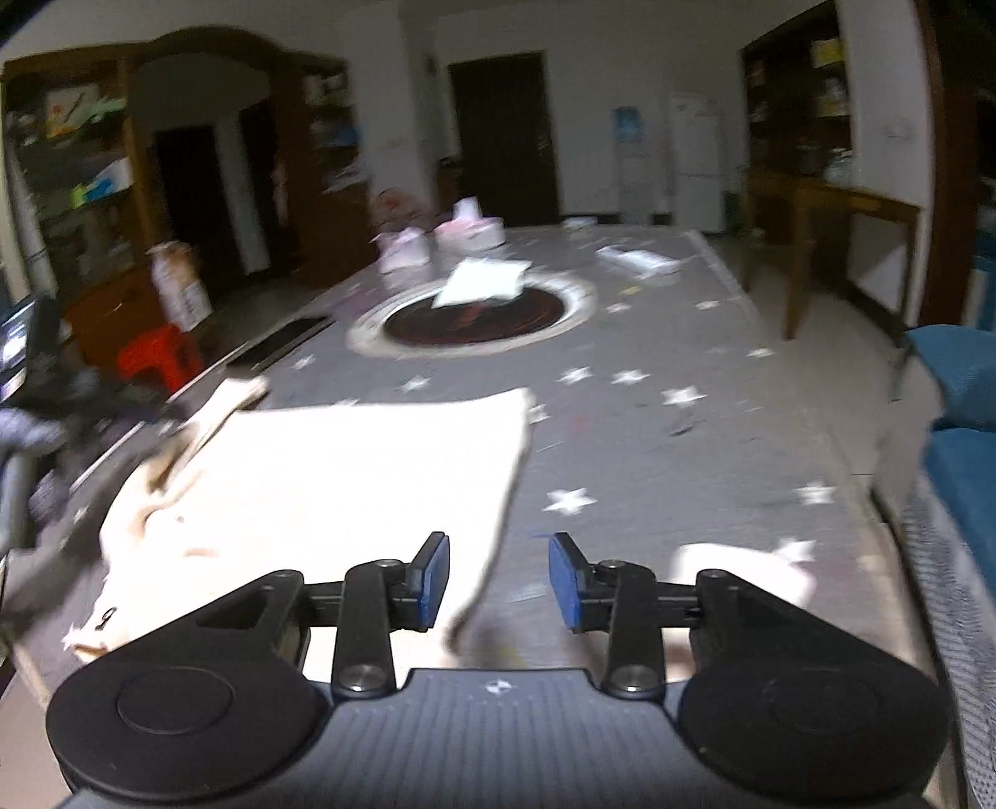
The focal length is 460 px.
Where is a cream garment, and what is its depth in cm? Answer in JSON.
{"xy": [319, 493], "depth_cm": 28.6}
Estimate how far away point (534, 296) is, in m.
0.592
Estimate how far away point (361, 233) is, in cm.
381.4
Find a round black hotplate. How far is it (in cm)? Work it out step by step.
Position in the image: (465, 324)
Opposite edges: (384, 325), (565, 310)
Apparent size = √((565 - 384)² + (325 - 310)²) = 182 px
Real size ≈ 22.6 cm
Depth = focal length × real size / apparent size = 460 × 22.6 / 182 = 57.1 cm
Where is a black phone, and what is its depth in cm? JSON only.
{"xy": [261, 355], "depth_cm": 52.1}
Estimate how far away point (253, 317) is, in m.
3.271
